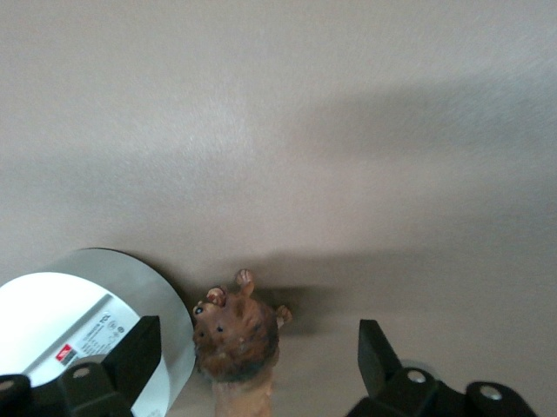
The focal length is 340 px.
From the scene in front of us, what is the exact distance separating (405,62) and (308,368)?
17.4 cm

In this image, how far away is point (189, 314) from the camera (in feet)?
0.673

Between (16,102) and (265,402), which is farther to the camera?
(16,102)

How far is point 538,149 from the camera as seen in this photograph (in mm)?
156

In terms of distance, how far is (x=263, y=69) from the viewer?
6.52 inches

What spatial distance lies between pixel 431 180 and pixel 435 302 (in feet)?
0.218

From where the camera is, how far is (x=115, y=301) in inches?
6.74

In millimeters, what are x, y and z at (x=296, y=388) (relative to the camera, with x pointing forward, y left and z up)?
(204, -9, -107)

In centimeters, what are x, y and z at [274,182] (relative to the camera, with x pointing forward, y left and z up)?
(17.8, 0.3, 1.6)

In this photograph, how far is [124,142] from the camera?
18.5 cm

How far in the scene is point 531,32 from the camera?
14.6 cm

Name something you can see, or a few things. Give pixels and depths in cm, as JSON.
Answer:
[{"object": "lion statue", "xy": [236, 334], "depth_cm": 13.2}, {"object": "white round disc", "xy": [52, 321], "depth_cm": 18.1}]

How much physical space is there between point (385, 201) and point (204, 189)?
0.317 ft

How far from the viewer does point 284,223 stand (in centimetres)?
18.2

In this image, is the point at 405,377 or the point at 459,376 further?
the point at 459,376

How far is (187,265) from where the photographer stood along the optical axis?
196mm

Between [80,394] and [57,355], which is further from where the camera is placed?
[57,355]

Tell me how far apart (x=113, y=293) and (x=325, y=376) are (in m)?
0.128
